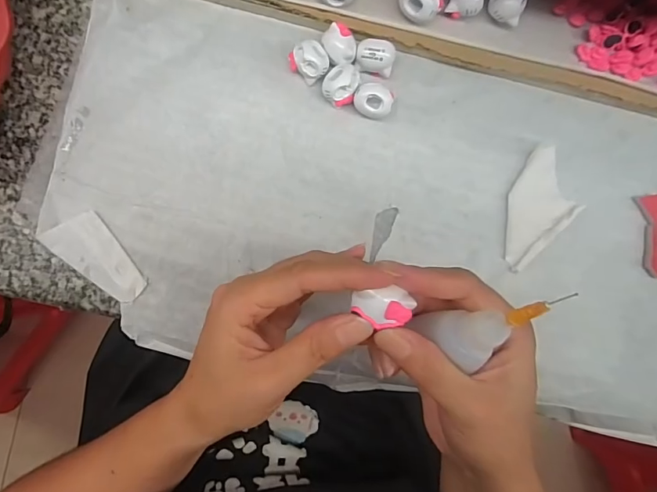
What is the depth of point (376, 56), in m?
0.28
